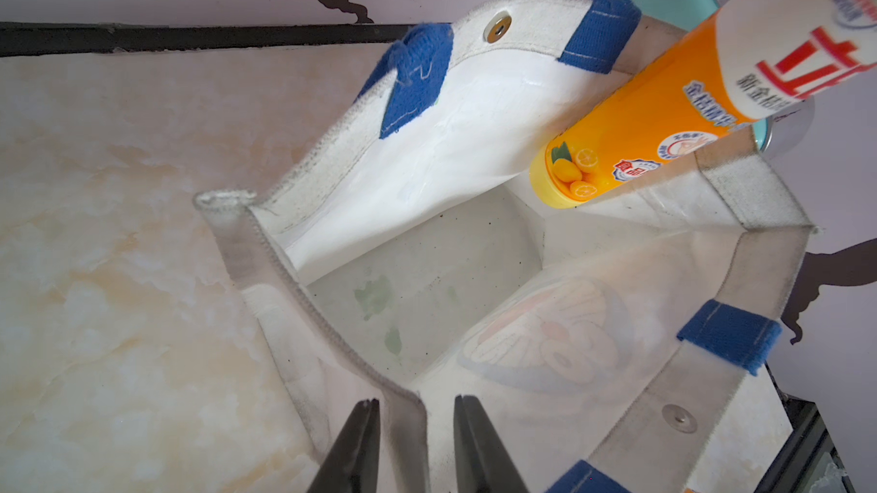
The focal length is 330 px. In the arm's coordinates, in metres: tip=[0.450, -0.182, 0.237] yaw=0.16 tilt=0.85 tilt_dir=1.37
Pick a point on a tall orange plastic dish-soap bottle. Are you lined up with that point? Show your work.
Tall orange plastic dish-soap bottle: pixel (787, 41)
Where the gripper would land if lowered vertically: (413, 418)
Gap right in the picture ≈ 0.124 m
Gap up in the picture ≈ 0.119 m
Picture right, in the arm's axes = (cos(yaw), sin(yaw)) = (cos(0.16), sin(0.16)) = (0.987, 0.159)
Picture up, in the arm's axes = (-sin(yaw), cos(yaw)) = (-0.159, 0.987)
Move = gap right × picture right + gap up × picture up = 0.124 × (0.987, 0.159) + 0.119 × (-0.159, 0.987) = (0.103, 0.137) m
Target = tip + move = (0.450, -0.182) + (0.103, 0.137) = (0.553, -0.045) m
Length of the move = √(0.103² + 0.137²) = 0.171 m
Lined up (within 0.02 m)? 0.171 ≥ 0.02, so no
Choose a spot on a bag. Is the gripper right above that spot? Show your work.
Bag: pixel (421, 287)
Where the gripper would land if lowered vertically: (413, 418)
Gap right in the picture ≈ 0.097 m
Gap up in the picture ≈ 0.075 m
Picture right, in the arm's axes = (cos(yaw), sin(yaw)) = (cos(0.16), sin(0.16)) = (0.987, 0.159)
Picture up, in the arm's axes = (-sin(yaw), cos(yaw)) = (-0.159, 0.987)
Move = gap right × picture right + gap up × picture up = 0.097 × (0.987, 0.159) + 0.075 × (-0.159, 0.987) = (0.084, 0.089) m
Target = tip + move = (0.450, -0.182) + (0.084, 0.089) = (0.534, -0.093) m
Length of the move = √(0.084² + 0.089²) = 0.122 m
Lined up (within 0.02 m)? 0.122 ≥ 0.02, so no
